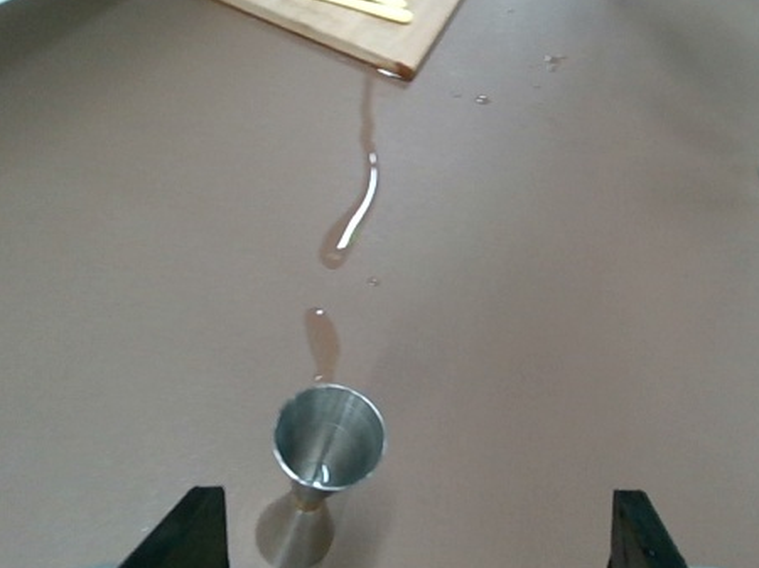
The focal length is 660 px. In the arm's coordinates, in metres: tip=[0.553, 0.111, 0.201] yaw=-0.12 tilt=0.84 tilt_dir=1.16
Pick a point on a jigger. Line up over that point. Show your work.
Jigger: at (322, 462)
Where the gripper would land: below the picture
Offset right in the picture ~ -0.014 m
Offset up in the picture ~ 0.067 m
Picture right, in the arm's axes = (cos(yaw), sin(yaw)) = (cos(-0.12), sin(-0.12)) = (0.993, -0.120)
Picture up, in the arm's axes = (-sin(yaw), cos(yaw)) = (0.120, 0.993)
Move = offset right * picture right + offset up * picture up = -0.014 * (0.993, -0.120) + 0.067 * (0.120, 0.993) = (-0.006, 0.068) m
Goal = tip + move = (0.553, 0.111) + (-0.006, 0.068) = (0.547, 0.179) m
Distance to move = sqrt((-0.006)**2 + 0.068**2) = 0.068 m
Lined up before moving (within 0.02 m)? 0.068 >= 0.02, so no
